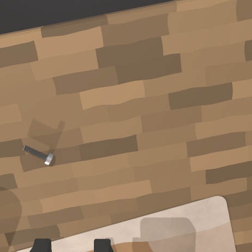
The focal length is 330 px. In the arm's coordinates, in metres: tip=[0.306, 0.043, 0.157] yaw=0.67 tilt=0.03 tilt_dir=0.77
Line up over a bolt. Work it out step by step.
Bolt: pixel (40, 154)
Spot straight below the gripper: (80, 116)
Error right in the image: about -0.039 m
Error up in the image: about -0.036 m
Image right, in the arm's axes = (cos(yaw), sin(yaw)) = (cos(0.67), sin(0.67)) = (0.784, 0.621)
Image up, in the arm's axes = (-sin(yaw), cos(yaw)) = (-0.621, 0.784)
Move = error right * image right + error up * image up = -0.039 * (0.784, 0.621) + (-0.036) * (-0.621, 0.784) = (-0.008, -0.052) m
Target = tip + move = (0.306, 0.043) + (-0.008, -0.052) = (0.298, -0.009) m
Distance to move = sqrt((-0.008)^2 + (-0.052)^2) = 0.053 m
Lined up before the move (within 0.02 m)? 0.053 >= 0.02, so no
